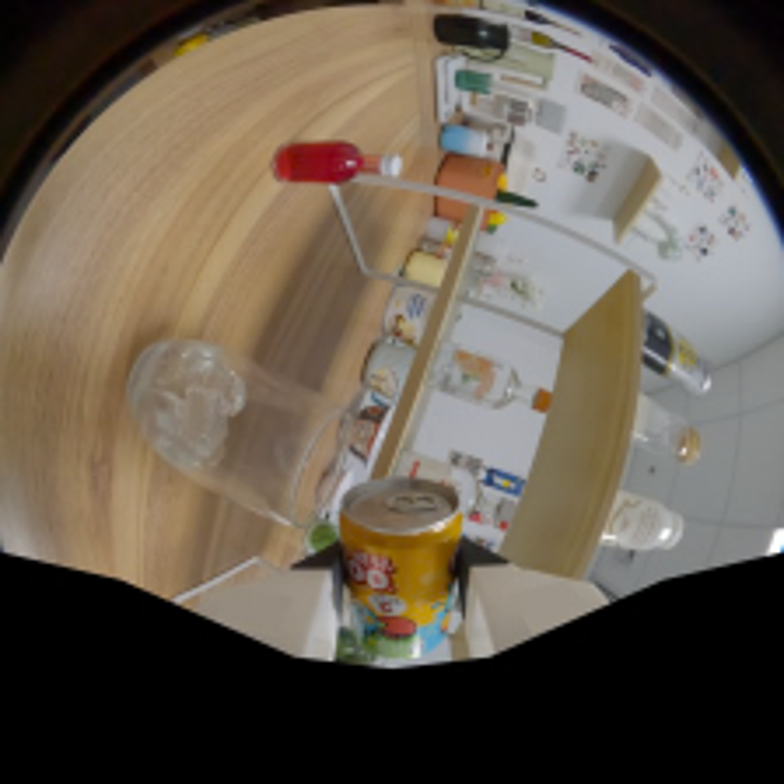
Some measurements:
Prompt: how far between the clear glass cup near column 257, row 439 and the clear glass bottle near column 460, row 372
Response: 146 millimetres

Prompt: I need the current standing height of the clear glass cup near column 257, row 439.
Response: 135 millimetres

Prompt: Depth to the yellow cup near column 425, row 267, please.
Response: 638 millimetres

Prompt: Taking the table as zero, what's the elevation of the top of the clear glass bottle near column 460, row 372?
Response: 245 millimetres

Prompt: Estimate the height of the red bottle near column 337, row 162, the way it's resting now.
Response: 95 millimetres

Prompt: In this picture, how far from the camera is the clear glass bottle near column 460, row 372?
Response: 212 millimetres

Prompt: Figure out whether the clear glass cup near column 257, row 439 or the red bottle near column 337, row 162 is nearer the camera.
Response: The clear glass cup

